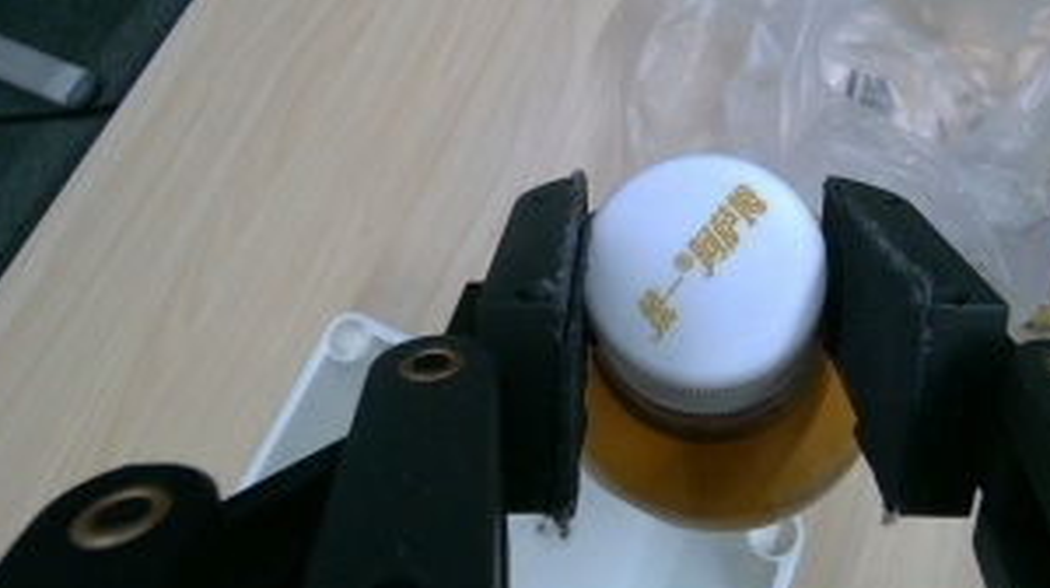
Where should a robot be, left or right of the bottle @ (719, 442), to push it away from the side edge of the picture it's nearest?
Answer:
Right.
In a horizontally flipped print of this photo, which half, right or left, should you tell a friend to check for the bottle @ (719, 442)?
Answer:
Left.
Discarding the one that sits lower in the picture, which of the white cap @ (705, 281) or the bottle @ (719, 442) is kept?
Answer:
The white cap.
